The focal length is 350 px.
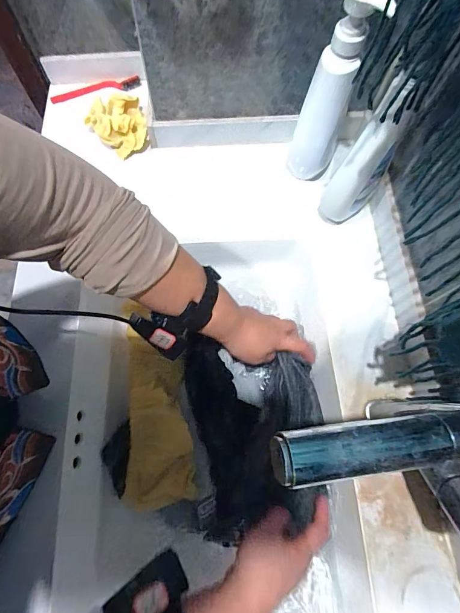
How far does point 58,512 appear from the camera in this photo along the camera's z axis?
416mm

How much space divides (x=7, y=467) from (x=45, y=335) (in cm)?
17.4

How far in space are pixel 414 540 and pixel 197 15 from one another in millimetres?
645

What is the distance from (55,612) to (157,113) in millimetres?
647

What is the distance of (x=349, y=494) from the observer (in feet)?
1.449

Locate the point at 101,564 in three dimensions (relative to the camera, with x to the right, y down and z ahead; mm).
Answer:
(-169, 331, 466)

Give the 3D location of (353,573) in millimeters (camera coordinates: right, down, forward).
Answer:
(136, 298, 429)

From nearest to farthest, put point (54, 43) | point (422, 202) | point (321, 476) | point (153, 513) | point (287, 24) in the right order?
point (321, 476) < point (422, 202) < point (287, 24) < point (153, 513) < point (54, 43)

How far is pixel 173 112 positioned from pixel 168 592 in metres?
0.588

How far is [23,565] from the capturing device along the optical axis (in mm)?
389

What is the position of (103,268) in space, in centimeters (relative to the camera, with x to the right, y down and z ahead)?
(-11.7, -3.5, 31.2)

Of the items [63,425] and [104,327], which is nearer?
[63,425]

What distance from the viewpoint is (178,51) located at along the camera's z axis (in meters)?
0.433

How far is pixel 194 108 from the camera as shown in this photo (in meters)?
0.523

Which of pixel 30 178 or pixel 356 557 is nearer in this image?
pixel 30 178

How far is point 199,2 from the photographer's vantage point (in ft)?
1.245

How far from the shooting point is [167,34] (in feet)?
1.347

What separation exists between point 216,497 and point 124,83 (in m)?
0.691

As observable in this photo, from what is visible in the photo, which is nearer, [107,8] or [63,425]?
[63,425]

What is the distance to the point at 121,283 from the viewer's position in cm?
32.1

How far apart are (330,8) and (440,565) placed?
2.068 ft

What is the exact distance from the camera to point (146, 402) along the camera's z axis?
49.9 centimetres

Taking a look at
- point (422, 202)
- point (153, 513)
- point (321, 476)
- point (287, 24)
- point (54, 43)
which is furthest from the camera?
point (54, 43)
